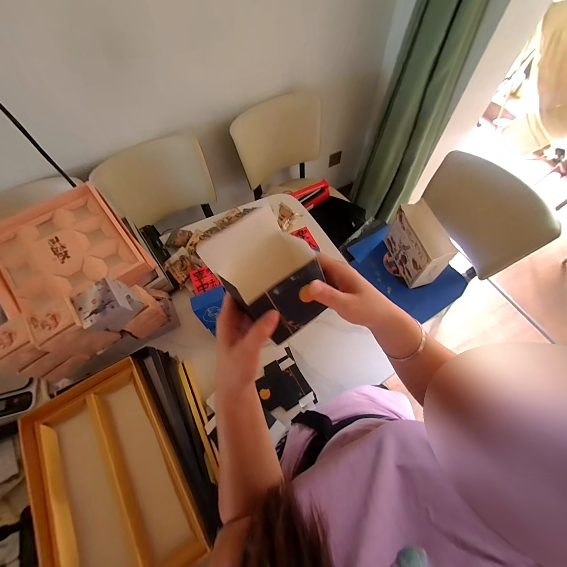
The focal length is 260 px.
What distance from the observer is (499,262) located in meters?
0.961

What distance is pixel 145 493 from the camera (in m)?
0.503

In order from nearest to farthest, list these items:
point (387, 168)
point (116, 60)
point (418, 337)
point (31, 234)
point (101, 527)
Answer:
point (418, 337), point (101, 527), point (31, 234), point (116, 60), point (387, 168)

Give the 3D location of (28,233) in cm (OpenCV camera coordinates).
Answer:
(-70.2, -13.7, 72.5)

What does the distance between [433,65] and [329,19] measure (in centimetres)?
50.9

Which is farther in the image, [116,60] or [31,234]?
[116,60]

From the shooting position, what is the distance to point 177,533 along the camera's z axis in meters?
0.475

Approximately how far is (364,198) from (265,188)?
2.130 ft

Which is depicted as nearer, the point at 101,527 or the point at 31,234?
the point at 101,527

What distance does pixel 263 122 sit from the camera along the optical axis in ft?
3.896

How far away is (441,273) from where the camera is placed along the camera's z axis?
104.2 cm

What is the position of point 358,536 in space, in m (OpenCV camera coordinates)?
(0.063, 0.211, 0.220)

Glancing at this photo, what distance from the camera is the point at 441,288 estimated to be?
1.071 metres

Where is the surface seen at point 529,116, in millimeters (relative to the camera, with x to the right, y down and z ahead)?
(1519, -1033, 1624)

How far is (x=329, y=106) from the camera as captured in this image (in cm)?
139.9

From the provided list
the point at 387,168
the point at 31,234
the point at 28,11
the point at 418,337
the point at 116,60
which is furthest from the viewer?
the point at 387,168

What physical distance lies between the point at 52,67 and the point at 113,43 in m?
0.263

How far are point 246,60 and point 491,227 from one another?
1304 mm

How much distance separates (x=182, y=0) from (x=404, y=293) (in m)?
1.512

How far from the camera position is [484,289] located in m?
1.503

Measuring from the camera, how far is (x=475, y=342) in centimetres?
142.6

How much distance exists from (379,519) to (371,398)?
1.167 ft

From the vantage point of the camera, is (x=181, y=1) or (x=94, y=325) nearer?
(x=94, y=325)
